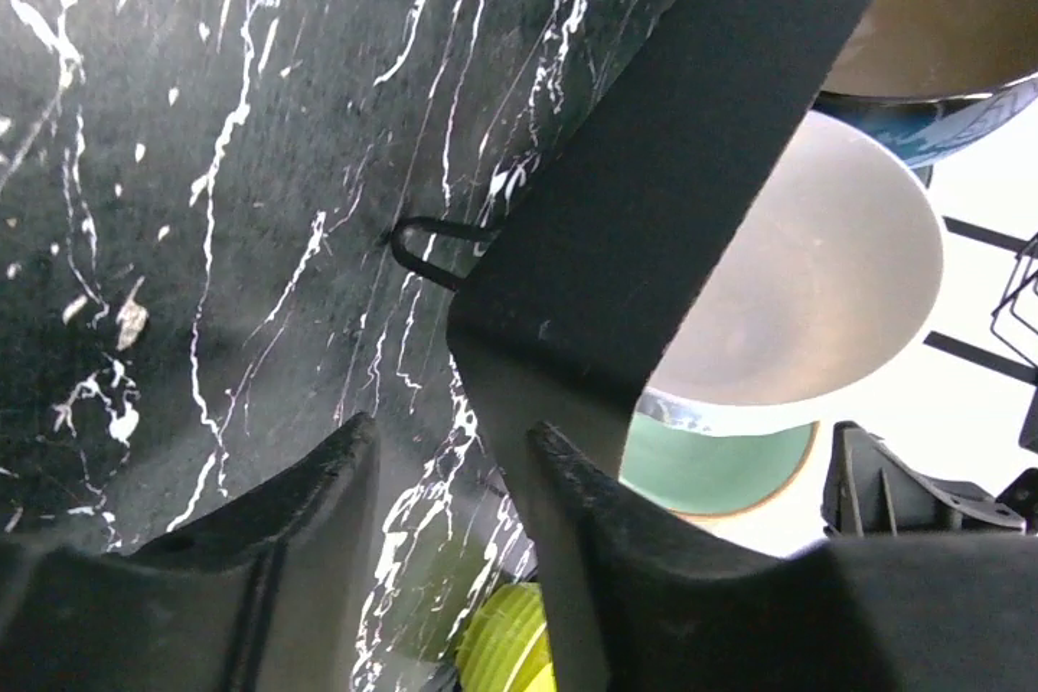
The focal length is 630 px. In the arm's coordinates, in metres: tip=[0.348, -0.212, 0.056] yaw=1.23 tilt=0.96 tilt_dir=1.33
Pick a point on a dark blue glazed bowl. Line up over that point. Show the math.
Dark blue glazed bowl: at (921, 71)
Where the gripper would land: (325, 355)
Error right in the picture: about 0.204 m
Error up in the picture: about 0.034 m
Picture right, in the arm's axes = (cos(yaw), sin(yaw)) = (cos(1.23), sin(1.23)) = (0.334, 0.942)
Picture up, in the arm's axes = (-sin(yaw), cos(yaw)) = (-0.942, 0.334)
Move = error right * picture right + error up * picture up = 0.204 * (0.334, 0.942) + 0.034 * (-0.942, 0.334) = (0.036, 0.204) m
New position = tip + move = (0.348, -0.212) + (0.036, 0.204) = (0.384, -0.008) m
Distance to move = sqrt(0.036^2 + 0.204^2) = 0.207 m
Lined up before the move (within 0.02 m)? 0.207 >= 0.02, so no
